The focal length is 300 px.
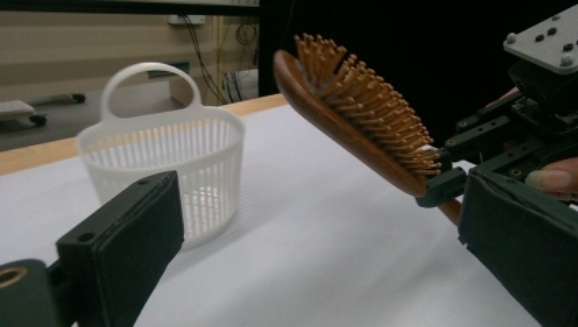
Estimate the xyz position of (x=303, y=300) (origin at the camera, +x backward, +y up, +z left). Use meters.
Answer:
(-0.241, -0.112, -0.011)

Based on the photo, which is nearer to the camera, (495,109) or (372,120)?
(372,120)

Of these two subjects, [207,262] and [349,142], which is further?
[207,262]

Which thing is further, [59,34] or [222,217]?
[59,34]

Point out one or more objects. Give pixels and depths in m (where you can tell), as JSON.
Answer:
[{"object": "basket", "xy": [171, 164]}, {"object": "hairbrush", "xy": [355, 127], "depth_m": 0.164}]

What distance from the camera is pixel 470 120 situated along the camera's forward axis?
0.244 meters

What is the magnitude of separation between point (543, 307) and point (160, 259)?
9.4cm

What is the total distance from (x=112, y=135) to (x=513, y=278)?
0.289 m

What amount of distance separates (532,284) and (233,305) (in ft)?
0.679

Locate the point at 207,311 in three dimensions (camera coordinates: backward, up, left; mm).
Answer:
(-223, -112, 62)

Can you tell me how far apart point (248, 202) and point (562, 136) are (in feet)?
0.896

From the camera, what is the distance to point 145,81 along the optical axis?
55.14 inches

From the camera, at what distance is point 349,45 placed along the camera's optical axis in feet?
4.685

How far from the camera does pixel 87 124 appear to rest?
160.5cm

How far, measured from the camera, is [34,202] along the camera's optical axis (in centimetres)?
29.6

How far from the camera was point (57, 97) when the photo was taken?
5.872 feet

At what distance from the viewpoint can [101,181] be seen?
21.8cm

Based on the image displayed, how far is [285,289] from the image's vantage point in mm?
248
